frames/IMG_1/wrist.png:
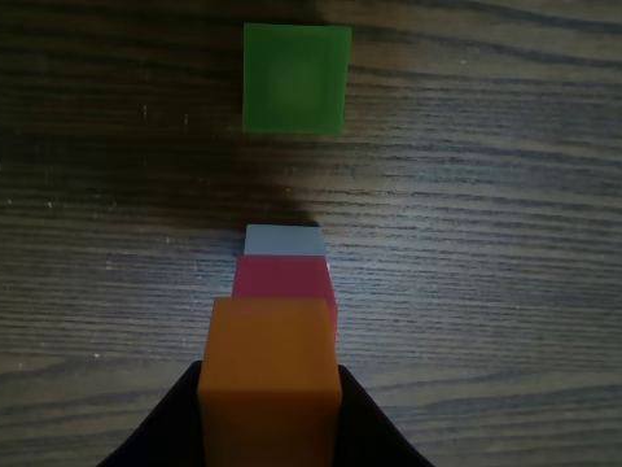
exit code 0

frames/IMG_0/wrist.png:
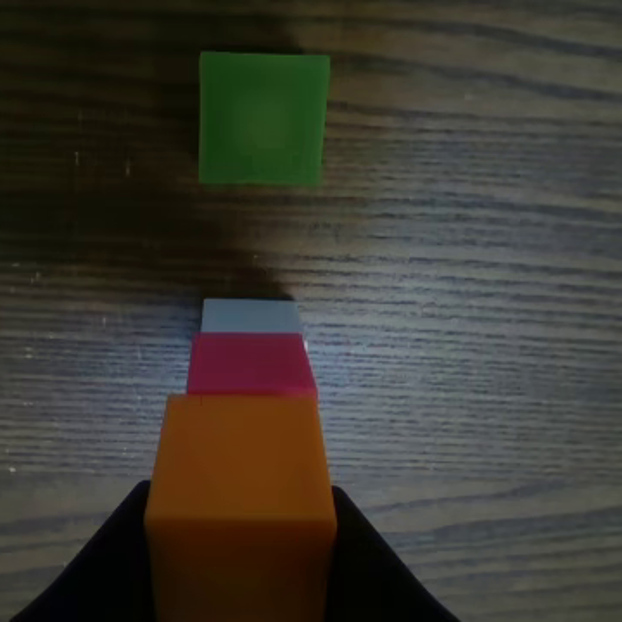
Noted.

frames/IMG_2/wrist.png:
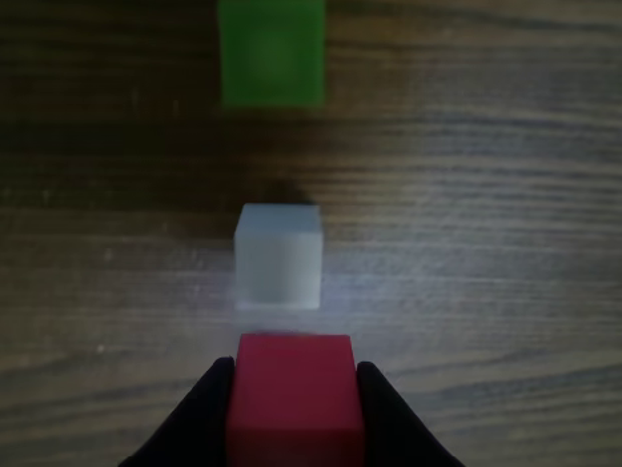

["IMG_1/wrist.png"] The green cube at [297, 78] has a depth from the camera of 11 cm.
